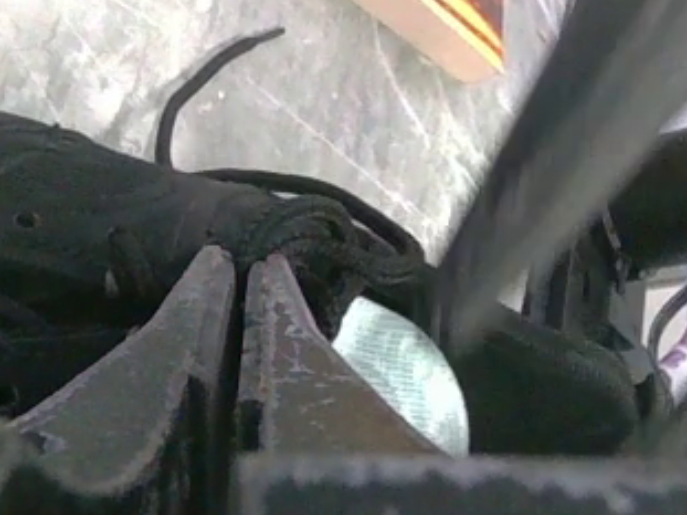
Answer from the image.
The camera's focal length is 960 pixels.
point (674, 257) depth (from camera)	44.6 cm
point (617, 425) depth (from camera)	22.4 cm
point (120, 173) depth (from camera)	16.7 cm
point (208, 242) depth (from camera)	15.9 cm
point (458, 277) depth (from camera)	10.7 cm
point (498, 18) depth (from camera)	40.1 cm
